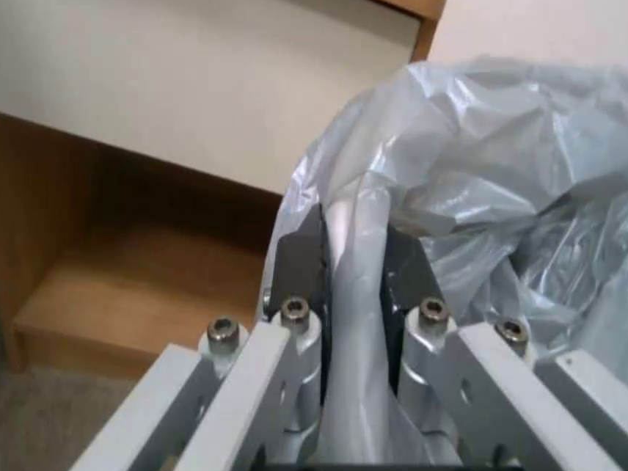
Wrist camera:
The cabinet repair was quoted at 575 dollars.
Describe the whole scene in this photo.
A two-fingered gripper with dark fingertips is pinching a fold of thin, translucent plastic. Behind it, on the left, is a piece of wooden furniture with an open compartment and a pale panel above it. A patch of floor shows at the lower left.
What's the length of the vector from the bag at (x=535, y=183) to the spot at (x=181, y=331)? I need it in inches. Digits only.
17.2
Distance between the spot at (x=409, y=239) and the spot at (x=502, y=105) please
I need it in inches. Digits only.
2.4
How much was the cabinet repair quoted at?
The cabinet repair was quoted at 575 dollars.
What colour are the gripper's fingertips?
Black
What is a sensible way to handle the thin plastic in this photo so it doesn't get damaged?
Grip gently and avoid tearing it
